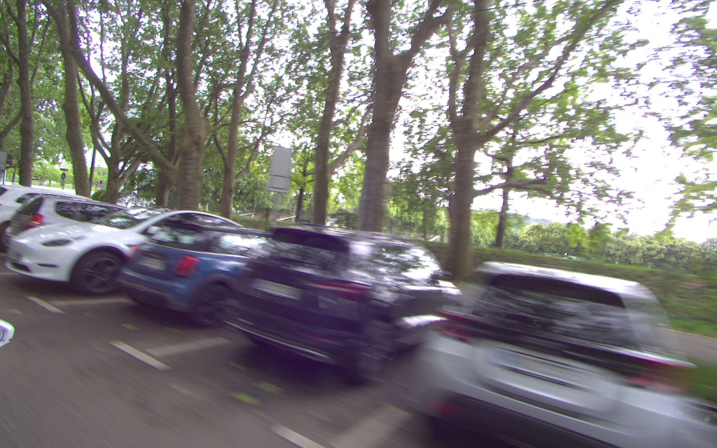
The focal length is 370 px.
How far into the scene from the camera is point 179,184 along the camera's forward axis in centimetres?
1194

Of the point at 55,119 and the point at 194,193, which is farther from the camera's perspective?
the point at 55,119

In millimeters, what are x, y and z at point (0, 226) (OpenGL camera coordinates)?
(-8649, 171, -8864)

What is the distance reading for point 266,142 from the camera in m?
29.9

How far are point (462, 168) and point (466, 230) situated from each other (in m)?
2.31

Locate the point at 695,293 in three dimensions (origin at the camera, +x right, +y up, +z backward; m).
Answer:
(12.58, -2.14, -13.84)

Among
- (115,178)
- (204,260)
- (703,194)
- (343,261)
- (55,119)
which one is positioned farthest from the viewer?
(55,119)

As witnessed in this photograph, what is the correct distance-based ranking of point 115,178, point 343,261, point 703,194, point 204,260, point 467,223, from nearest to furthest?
point 343,261 → point 204,260 → point 467,223 → point 703,194 → point 115,178

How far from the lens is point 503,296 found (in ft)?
10.1

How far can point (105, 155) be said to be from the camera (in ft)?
95.8

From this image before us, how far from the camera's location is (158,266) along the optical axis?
5.09 m

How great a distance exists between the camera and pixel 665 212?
2190cm

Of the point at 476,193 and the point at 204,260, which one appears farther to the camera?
the point at 476,193

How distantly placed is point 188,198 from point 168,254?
24.9ft

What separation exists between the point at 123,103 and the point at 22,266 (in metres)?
8.84

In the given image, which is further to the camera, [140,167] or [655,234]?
[140,167]

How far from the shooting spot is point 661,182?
867 inches

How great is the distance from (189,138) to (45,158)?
44.1 metres

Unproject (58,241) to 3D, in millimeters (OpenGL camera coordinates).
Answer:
(-4645, -113, -5663)

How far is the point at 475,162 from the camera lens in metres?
14.3

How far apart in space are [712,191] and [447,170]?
56.1 ft

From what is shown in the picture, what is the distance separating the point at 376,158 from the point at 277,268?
4.97m

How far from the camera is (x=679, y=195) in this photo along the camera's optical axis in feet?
71.3
